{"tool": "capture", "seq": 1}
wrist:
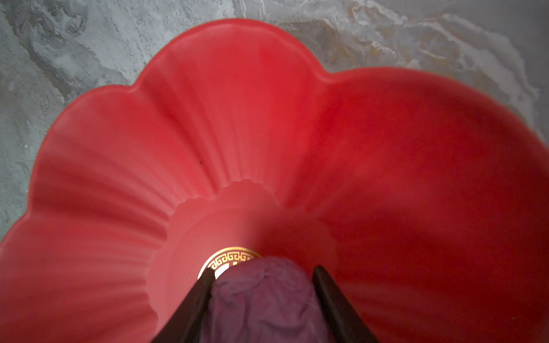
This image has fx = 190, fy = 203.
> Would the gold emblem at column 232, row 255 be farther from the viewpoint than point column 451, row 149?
Yes
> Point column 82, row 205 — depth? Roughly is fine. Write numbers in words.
Eleven centimetres
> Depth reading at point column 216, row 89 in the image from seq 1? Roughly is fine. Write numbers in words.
Nine centimetres
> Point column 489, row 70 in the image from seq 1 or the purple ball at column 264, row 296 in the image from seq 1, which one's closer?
The purple ball at column 264, row 296 in the image from seq 1
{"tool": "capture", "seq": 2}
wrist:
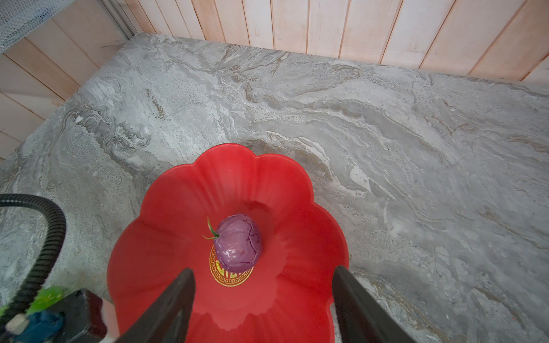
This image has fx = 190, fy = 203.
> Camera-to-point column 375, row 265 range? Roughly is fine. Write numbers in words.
Twenty-one centimetres
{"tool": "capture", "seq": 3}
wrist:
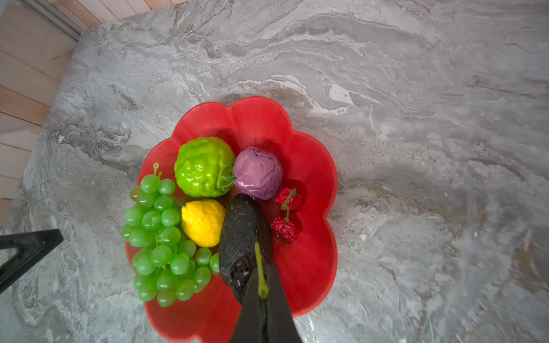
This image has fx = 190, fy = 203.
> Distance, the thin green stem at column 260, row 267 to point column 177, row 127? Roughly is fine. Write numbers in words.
Twenty-two centimetres
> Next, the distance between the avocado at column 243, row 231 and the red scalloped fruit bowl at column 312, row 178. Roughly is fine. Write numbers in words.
Nine centimetres
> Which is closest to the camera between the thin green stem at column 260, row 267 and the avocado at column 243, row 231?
The thin green stem
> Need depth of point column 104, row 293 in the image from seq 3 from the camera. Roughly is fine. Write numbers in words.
Twenty-nine centimetres
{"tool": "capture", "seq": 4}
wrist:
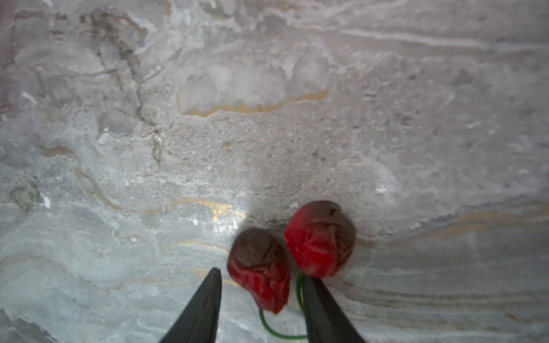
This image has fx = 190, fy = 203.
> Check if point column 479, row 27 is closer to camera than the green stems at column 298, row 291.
Yes
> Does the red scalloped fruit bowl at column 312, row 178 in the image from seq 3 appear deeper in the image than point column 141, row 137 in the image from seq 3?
No
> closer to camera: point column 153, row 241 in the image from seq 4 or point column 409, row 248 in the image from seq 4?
Point column 409, row 248 in the image from seq 4
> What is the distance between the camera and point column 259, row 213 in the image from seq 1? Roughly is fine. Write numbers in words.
Twelve centimetres
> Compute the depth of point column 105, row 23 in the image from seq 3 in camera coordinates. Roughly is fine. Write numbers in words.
Fifty centimetres
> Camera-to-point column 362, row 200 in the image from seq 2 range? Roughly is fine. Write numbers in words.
Twenty-four centimetres
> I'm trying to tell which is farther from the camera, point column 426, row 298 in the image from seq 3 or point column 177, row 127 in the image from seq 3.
Point column 177, row 127 in the image from seq 3
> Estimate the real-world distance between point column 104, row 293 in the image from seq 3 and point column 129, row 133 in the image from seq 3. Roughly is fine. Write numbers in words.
Twenty-five centimetres
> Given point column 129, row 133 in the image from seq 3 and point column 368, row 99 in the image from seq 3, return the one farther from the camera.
Point column 129, row 133 in the image from seq 3
